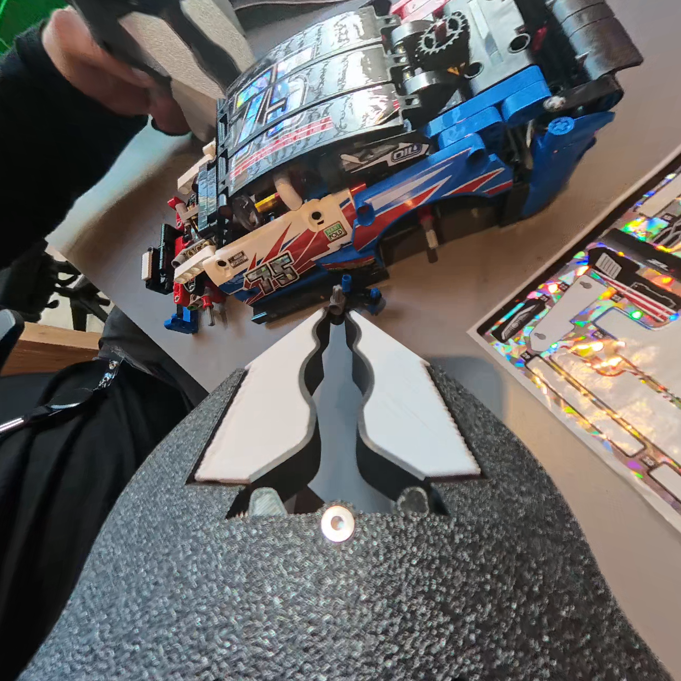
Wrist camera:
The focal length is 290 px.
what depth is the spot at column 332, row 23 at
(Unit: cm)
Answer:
Its depth is about 12.9 centimetres.
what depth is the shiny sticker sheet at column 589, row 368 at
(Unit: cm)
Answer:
Its depth is about 11.9 centimetres.
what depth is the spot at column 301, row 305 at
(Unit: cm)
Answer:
Its depth is about 18.6 centimetres.
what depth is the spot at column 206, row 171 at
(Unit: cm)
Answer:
Its depth is about 16.2 centimetres.
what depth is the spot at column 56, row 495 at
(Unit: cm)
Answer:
Its depth is about 24.3 centimetres.
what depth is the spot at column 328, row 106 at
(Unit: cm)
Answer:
Its depth is about 11.8 centimetres.
